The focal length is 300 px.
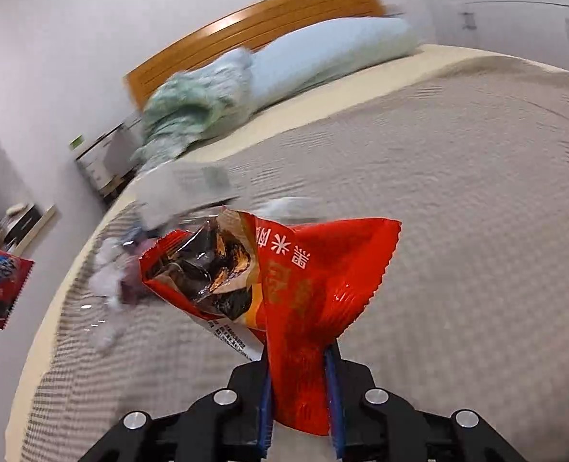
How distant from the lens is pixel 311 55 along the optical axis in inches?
45.60

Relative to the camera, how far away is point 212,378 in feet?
0.781

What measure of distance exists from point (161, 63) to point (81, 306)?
175.5 cm

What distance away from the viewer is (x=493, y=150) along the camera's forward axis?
1.149ft

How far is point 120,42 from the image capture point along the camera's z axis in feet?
4.983

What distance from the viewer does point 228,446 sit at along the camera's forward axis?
59 millimetres

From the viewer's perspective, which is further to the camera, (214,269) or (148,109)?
(148,109)

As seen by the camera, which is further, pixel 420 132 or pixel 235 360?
pixel 420 132

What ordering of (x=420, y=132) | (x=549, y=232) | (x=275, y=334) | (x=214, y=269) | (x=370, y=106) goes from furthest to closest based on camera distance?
1. (x=370, y=106)
2. (x=420, y=132)
3. (x=549, y=232)
4. (x=214, y=269)
5. (x=275, y=334)

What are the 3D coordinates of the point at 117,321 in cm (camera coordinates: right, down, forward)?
(-26.5, 13.3, 39.5)

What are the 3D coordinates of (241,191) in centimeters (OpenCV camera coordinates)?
(-8.1, -7.5, 55.3)

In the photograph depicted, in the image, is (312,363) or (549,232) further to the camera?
(549,232)

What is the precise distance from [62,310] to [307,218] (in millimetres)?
548

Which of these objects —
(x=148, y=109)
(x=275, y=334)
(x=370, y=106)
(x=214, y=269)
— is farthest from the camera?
(x=148, y=109)

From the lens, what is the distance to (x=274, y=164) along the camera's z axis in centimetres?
60.1

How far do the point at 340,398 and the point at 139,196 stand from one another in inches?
15.42

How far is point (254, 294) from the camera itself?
0.413 ft

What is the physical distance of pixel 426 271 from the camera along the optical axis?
9.45 inches

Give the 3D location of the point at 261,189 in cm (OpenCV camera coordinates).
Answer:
(-4.1, -7.4, 52.6)

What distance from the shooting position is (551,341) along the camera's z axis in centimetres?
13.8

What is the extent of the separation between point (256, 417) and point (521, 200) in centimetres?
34.4

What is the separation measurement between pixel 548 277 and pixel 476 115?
1.351 feet

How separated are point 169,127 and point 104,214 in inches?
45.98
